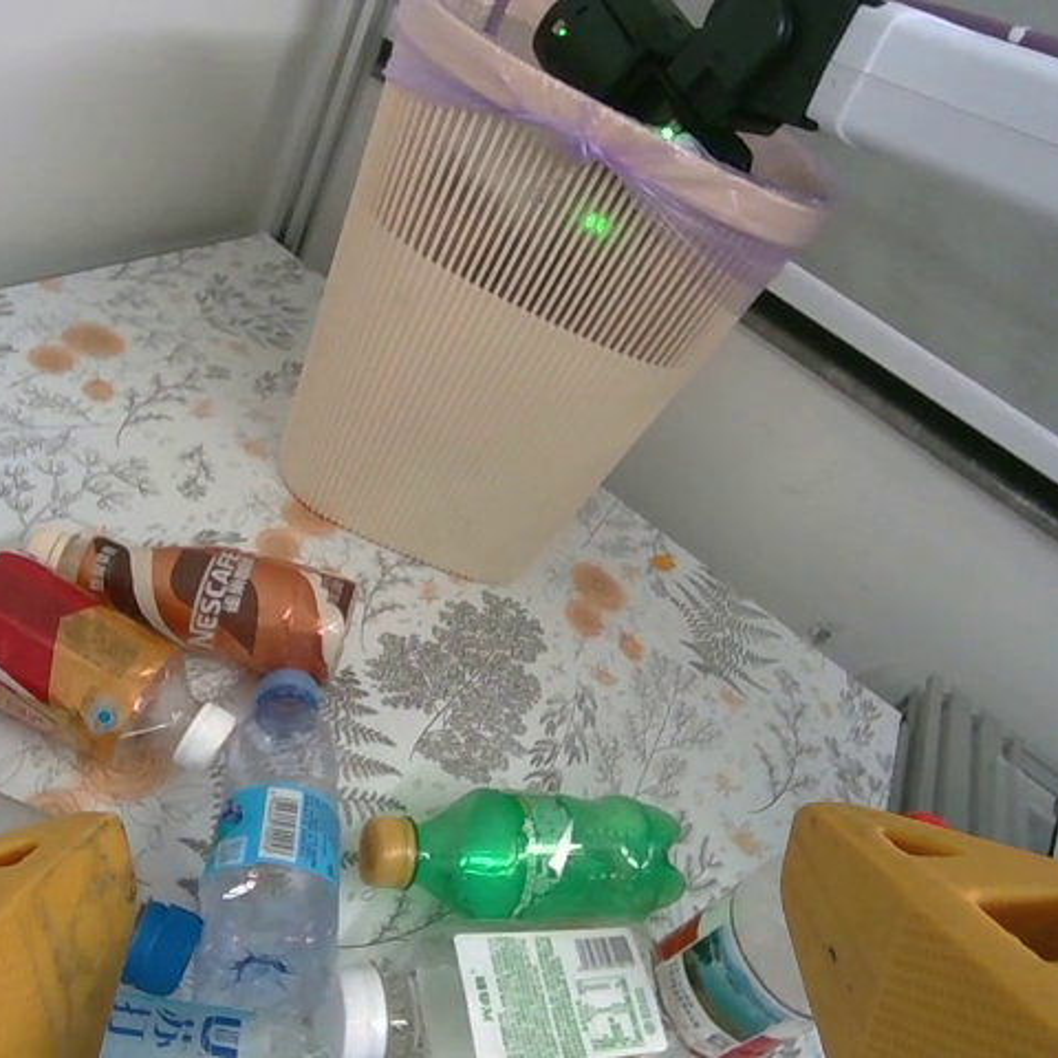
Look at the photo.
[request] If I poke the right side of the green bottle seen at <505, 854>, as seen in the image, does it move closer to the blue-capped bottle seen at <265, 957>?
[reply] yes
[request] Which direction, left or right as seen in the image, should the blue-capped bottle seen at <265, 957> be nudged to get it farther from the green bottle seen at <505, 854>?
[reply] left
